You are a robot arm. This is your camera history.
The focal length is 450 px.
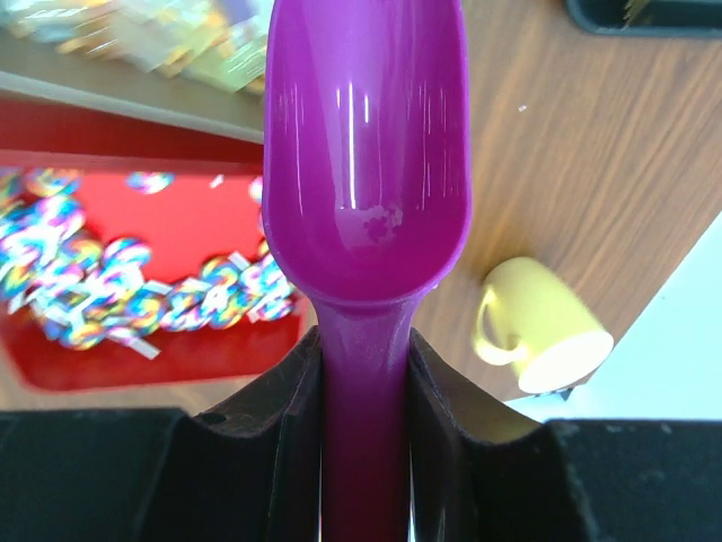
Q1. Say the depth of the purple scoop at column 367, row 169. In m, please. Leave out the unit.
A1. 0.110

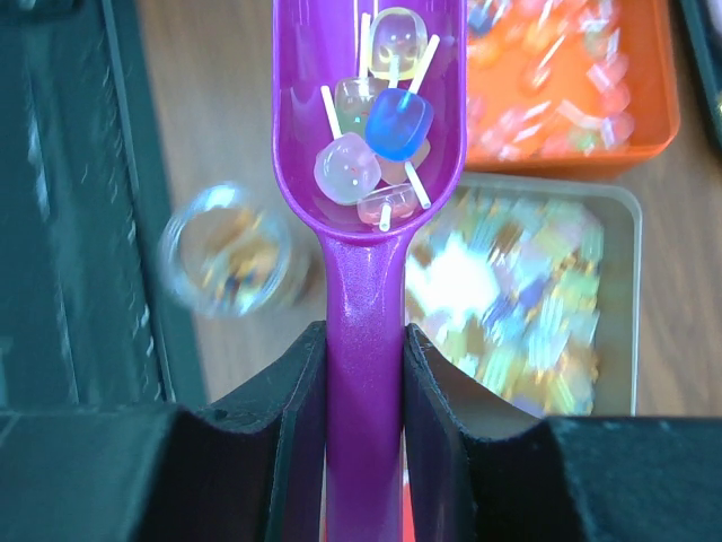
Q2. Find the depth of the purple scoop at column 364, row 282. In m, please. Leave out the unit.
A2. 0.118

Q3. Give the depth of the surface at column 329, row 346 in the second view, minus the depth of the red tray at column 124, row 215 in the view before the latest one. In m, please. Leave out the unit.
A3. -0.157

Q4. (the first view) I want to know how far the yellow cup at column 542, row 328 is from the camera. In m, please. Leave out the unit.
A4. 0.351

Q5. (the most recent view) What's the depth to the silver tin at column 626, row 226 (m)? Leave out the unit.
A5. 0.295

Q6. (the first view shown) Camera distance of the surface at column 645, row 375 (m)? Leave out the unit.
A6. 0.570

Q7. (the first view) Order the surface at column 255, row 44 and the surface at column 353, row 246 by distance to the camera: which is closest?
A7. surface at column 353, row 246

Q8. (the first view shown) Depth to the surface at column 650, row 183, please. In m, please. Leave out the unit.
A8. 0.386

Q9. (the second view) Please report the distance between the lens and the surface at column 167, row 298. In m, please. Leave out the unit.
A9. 0.342

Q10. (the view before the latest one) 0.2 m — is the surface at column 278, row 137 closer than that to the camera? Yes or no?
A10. Yes.

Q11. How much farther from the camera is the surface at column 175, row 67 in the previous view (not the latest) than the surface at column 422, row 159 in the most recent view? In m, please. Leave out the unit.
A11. 0.088

